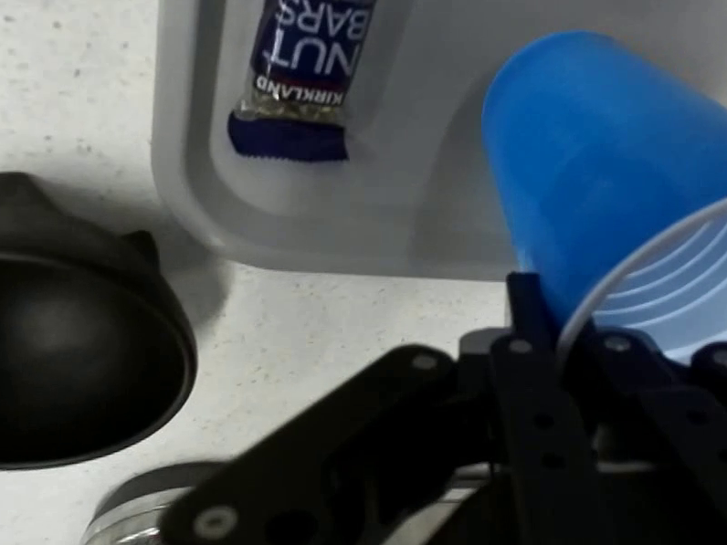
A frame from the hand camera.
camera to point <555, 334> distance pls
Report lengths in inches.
approximately 5.5in
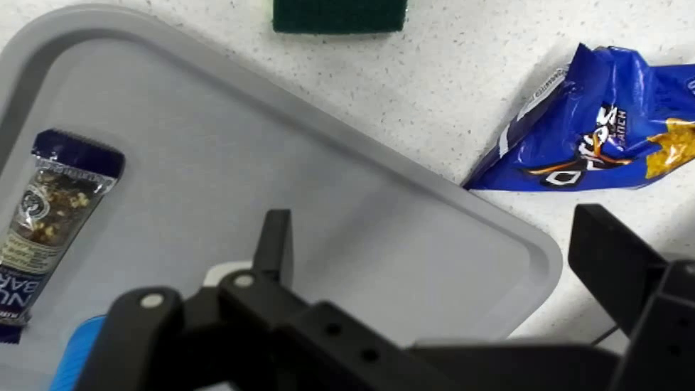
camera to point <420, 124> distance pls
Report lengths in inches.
approximately 13.1in
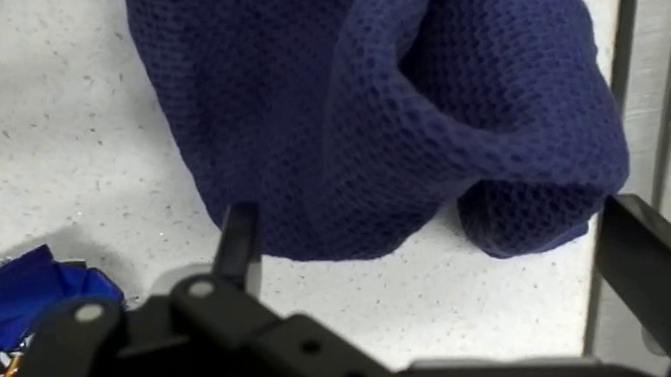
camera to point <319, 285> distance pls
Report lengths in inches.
approximately 13.7in
